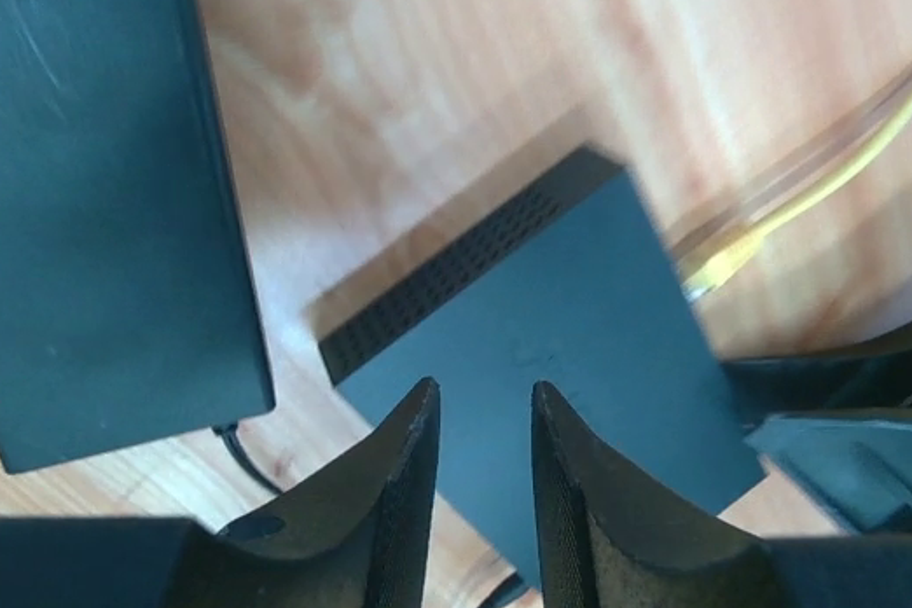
the switch at pixel column 565, row 327 L-R distance from jaws:
Right by 23 millimeters
the switch at pixel column 565, row 327 distance from lens:
197 millimeters
